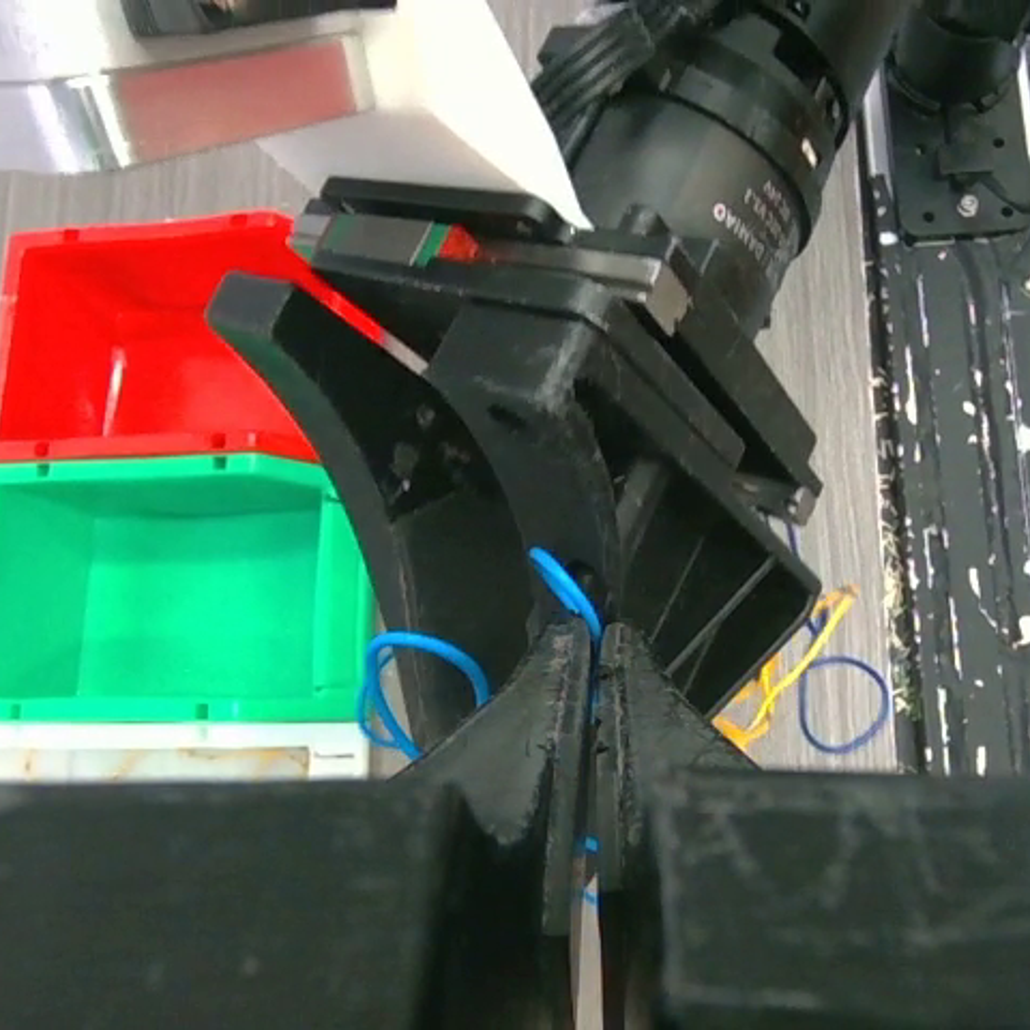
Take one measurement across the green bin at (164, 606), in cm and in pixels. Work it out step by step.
Real span ~ 12.0 cm
Opposite edges: (158, 458), (158, 722)
Span in the image = 722 - 458 = 264 px
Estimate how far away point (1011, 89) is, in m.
0.494
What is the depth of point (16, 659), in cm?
44.6
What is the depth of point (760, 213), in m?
0.162
